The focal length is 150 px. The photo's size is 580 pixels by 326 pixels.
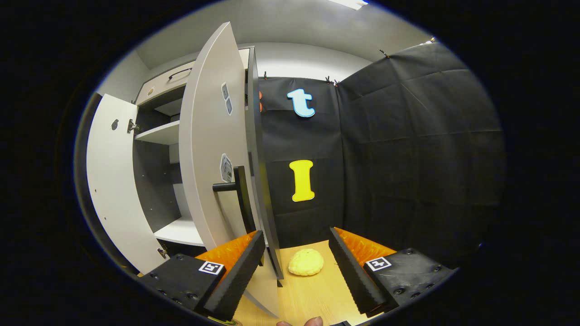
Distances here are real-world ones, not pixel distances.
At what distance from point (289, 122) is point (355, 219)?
3.149 feet

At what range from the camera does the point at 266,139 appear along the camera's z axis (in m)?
0.932

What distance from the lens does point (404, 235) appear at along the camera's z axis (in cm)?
54.3

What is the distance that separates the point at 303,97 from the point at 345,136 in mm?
476

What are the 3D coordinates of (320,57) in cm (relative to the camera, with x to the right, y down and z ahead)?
(33.6, -142.9, 120.1)

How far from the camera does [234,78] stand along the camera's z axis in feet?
0.819

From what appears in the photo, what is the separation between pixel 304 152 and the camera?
3.317 feet

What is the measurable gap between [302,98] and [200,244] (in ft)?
3.862

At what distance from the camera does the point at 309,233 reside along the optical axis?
3.342 ft

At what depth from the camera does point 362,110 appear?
2.740 ft

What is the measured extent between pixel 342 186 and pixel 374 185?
1.001 ft

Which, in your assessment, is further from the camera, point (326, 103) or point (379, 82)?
point (326, 103)

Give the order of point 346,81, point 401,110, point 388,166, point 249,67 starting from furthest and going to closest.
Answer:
point 346,81, point 388,166, point 401,110, point 249,67

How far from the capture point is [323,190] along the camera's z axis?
104.4 centimetres

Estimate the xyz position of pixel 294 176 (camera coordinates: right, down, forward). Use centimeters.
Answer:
(2.5, 7.6, 98.6)

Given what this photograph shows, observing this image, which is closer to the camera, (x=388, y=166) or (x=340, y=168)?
(x=388, y=166)

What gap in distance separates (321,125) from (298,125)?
0.591ft

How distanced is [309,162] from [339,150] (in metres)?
0.276

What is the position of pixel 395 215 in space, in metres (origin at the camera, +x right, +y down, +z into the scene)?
(0.603, 0.322, 0.632)

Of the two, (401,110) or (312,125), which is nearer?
(401,110)

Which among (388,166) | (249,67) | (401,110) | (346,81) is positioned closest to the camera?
(249,67)

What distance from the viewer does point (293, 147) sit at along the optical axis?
0.989 metres

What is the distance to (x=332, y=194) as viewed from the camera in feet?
3.490
